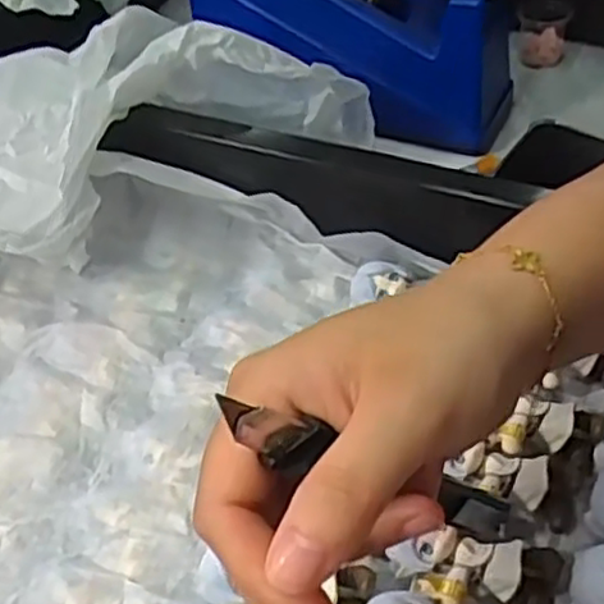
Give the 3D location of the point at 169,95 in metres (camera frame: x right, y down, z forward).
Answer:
(-0.069, -0.109, 0.439)

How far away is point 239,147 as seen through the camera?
0.409 meters

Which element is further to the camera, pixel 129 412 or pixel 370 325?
pixel 129 412

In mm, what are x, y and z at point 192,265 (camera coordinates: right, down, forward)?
(-58, -19, 441)

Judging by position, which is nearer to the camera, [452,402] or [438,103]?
[452,402]

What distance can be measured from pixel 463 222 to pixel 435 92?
0.498 feet

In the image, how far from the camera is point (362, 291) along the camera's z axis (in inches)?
15.26

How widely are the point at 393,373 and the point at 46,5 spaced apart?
41.8cm

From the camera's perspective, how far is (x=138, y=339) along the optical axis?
0.407 metres

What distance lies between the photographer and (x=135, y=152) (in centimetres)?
43.0

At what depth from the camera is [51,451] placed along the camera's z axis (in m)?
0.373

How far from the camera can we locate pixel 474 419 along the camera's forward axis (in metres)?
0.204

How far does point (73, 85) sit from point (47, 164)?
0.157 feet

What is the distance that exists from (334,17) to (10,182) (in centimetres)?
22.8

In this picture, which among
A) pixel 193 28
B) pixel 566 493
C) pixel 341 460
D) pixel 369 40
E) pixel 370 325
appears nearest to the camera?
pixel 341 460

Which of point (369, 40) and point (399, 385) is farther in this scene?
point (369, 40)

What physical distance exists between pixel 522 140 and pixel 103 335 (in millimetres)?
278

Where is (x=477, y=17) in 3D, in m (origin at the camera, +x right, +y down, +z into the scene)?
(0.098, -0.159, 0.464)

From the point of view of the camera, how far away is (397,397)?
0.193m

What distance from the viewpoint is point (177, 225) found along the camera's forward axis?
1.483ft

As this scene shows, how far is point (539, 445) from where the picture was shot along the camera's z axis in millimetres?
340

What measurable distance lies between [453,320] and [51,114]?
25.4 centimetres

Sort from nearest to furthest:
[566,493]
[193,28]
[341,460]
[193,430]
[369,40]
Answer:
[341,460], [566,493], [193,430], [193,28], [369,40]
